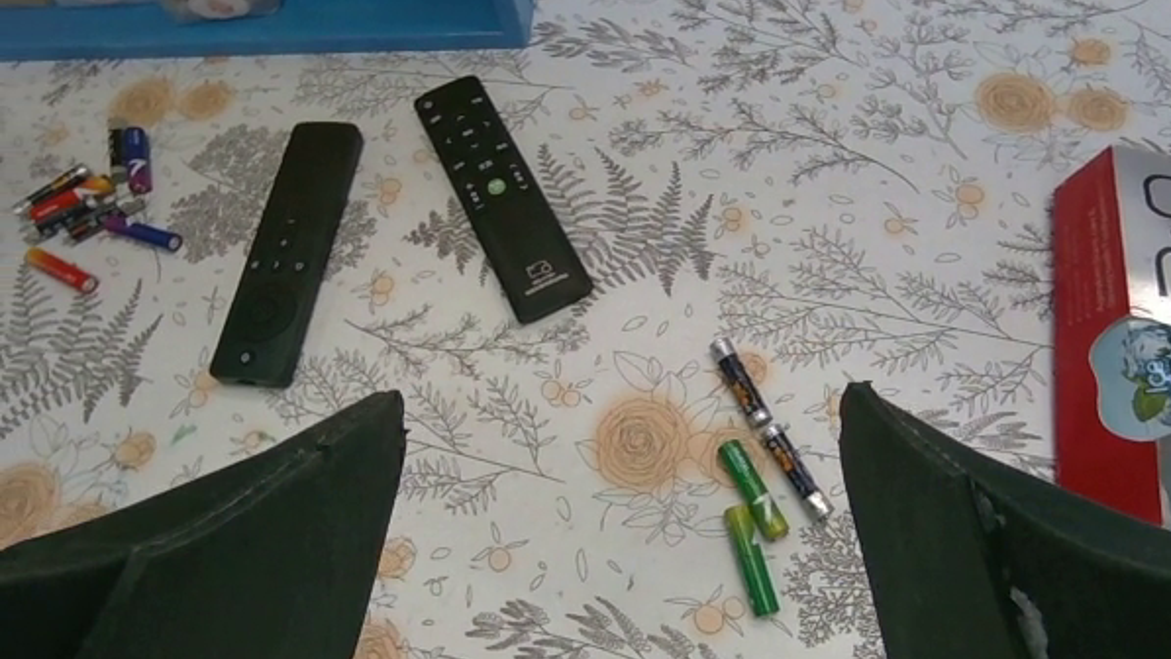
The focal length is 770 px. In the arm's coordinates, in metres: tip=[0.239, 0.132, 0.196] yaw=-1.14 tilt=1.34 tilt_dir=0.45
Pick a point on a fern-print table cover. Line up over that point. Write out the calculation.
Fern-print table cover: at (820, 67)
Going straight down, the gripper lands at: (670, 564)
Error right in the picture ≈ 0.089 m
Error up in the picture ≈ 0.259 m
Picture right, in the arm's axes = (cos(yaw), sin(yaw)) = (cos(-1.14), sin(-1.14)) = (0.418, -0.909)
Picture up, in the arm's axes = (-sin(yaw), cos(yaw)) = (0.909, 0.418)
Move = error right * picture right + error up * picture up = 0.089 * (0.418, -0.909) + 0.259 * (0.909, 0.418) = (0.273, 0.027) m
New position = tip + move = (0.239, 0.132) + (0.273, 0.027) = (0.512, 0.159) m
Length of the move = sqrt(0.273^2 + 0.027^2) = 0.274 m
Lined up before moving (within 0.02 m)? 0.274 >= 0.02, so no
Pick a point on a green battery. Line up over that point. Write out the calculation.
Green battery: at (734, 457)
Going straight down, the gripper lands at: (670, 564)
Error right in the picture ≈ 0.029 m
Error up in the picture ≈ 0.041 m
Picture right, in the arm's axes = (cos(yaw), sin(yaw)) = (cos(-1.14), sin(-1.14)) = (0.418, -0.909)
Picture up, in the arm's axes = (-sin(yaw), cos(yaw)) = (0.909, 0.418)
Move = error right * picture right + error up * picture up = 0.029 * (0.418, -0.909) + 0.041 * (0.909, 0.418) = (0.049, -0.009) m
New position = tip + move = (0.239, 0.132) + (0.049, -0.009) = (0.288, 0.123) m
Length of the move = sqrt(0.049^2 + (-0.009)^2) = 0.050 m
Lined up before moving (within 0.02 m)? 0.050 >= 0.02, so no
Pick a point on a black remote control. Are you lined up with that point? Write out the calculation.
Black remote control: at (271, 306)
Going straight down, the gripper lands at: (670, 564)
Error right in the picture ≈ -0.187 m
Error up in the picture ≈ 0.119 m
Picture right, in the arm's axes = (cos(yaw), sin(yaw)) = (cos(-1.14), sin(-1.14)) = (0.418, -0.909)
Picture up, in the arm's axes = (-sin(yaw), cos(yaw)) = (0.909, 0.418)
Move = error right * picture right + error up * picture up = -0.187 * (0.418, -0.909) + 0.119 * (0.909, 0.418) = (0.030, 0.220) m
New position = tip + move = (0.239, 0.132) + (0.030, 0.220) = (0.269, 0.352) m
Length of the move = sqrt(0.030^2 + 0.220^2) = 0.222 m
Lined up (within 0.02 m)? 0.222 >= 0.02, so no
